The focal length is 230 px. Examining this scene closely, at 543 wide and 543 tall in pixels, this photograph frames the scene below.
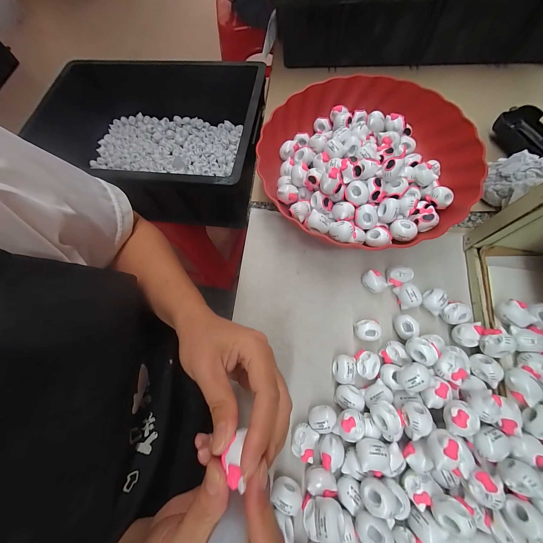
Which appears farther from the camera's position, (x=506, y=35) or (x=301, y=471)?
(x=506, y=35)

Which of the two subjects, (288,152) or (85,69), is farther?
(85,69)

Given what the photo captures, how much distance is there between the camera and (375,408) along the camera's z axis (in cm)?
19.3

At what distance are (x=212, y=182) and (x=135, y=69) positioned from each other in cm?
47.2

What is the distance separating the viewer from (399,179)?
0.818 feet

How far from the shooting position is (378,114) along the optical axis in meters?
0.285

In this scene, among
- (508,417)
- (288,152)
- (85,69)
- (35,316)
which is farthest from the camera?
(85,69)

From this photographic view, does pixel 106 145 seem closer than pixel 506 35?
No

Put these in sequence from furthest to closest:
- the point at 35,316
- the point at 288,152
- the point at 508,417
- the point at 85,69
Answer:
1. the point at 85,69
2. the point at 288,152
3. the point at 508,417
4. the point at 35,316

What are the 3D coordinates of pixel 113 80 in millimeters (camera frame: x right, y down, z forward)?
(-427, -515, 623)

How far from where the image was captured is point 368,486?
0.589 ft

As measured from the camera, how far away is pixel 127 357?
0.667 feet

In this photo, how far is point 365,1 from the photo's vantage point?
29.5 centimetres

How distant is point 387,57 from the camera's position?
1.186ft

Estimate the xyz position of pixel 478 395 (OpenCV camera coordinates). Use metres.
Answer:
(0.169, 0.101, 0.188)

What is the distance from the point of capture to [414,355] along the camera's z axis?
0.209 meters

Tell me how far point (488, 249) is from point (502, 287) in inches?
1.65

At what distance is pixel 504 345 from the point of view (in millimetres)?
198

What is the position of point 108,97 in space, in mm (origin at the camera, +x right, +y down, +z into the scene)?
(-460, -493, 654)

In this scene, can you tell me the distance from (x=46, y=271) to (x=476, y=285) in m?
0.383

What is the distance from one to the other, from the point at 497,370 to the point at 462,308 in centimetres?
5.7

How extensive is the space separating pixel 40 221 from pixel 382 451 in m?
0.297

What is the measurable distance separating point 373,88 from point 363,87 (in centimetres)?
1.3
